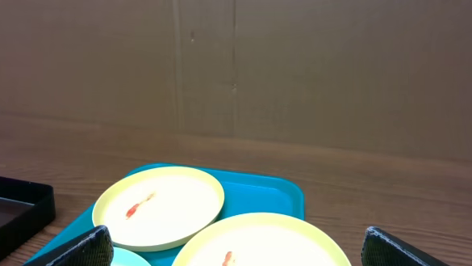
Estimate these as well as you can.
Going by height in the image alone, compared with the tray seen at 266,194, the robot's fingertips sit lower.
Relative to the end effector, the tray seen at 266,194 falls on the right.
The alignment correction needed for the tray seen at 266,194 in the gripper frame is 4.9 centimetres right and 18.2 centimetres down.
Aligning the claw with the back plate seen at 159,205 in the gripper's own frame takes 11.9 centimetres left and 18.0 centimetres down.
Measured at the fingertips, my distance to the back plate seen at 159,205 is 33.3 centimetres.
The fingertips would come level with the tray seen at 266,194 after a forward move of 28.6 centimetres.
